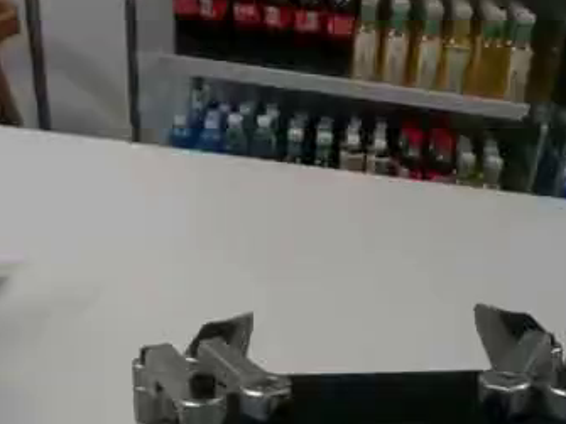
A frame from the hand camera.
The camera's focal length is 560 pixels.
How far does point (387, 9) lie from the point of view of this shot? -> 1.281 m
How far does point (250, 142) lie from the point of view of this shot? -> 1.436 m
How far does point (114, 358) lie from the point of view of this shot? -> 0.357 m
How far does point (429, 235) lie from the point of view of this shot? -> 0.522 m
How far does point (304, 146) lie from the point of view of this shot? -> 1.436 m
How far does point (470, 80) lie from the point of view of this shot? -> 1.276 m
